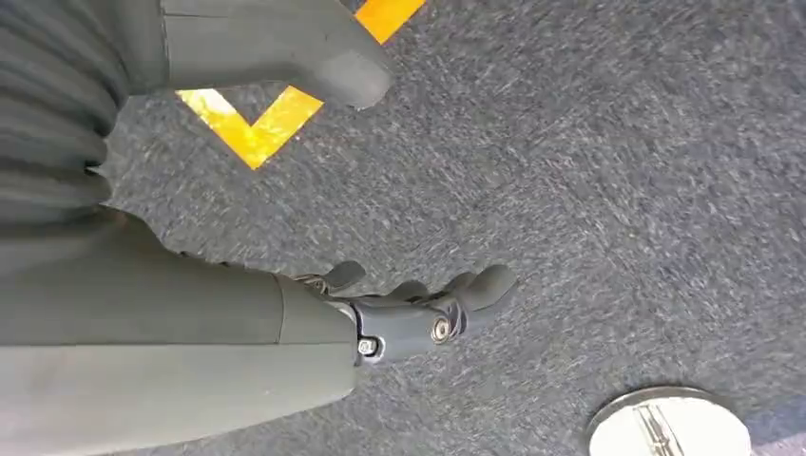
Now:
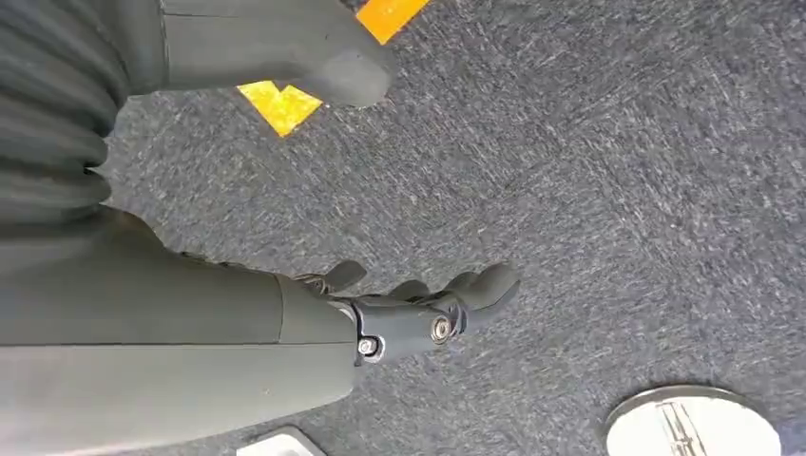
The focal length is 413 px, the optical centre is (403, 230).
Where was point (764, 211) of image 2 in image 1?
[711, 217]
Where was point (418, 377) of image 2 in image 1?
[401, 400]
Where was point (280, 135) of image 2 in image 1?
[252, 168]
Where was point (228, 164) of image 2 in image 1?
[200, 199]
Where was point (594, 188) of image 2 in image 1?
[556, 204]
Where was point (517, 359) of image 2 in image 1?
[497, 374]
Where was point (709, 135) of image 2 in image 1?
[655, 150]
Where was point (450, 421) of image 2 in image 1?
[436, 442]
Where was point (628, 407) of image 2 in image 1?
[607, 413]
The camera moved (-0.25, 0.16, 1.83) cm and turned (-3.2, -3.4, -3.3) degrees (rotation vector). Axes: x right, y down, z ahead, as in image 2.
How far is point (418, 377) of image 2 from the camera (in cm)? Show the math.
In image 1: (401, 400)
Lens distortion: small
With the camera's turn undone = (401, 400) rotated by (3.2, 3.4, 3.3) degrees = (416, 374)
Disparity in y = 374 - 377 = -3 px, too small to triangulate
Depth: about 90.6 cm
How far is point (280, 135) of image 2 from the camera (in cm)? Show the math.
In image 1: (252, 168)
Lens distortion: small
With the camera's turn undone = (252, 168) rotated by (3.2, 3.4, 3.3) degrees = (282, 138)
Disparity in y = 138 - 135 = 3 px, too small to triangulate
Depth: about 69.7 cm
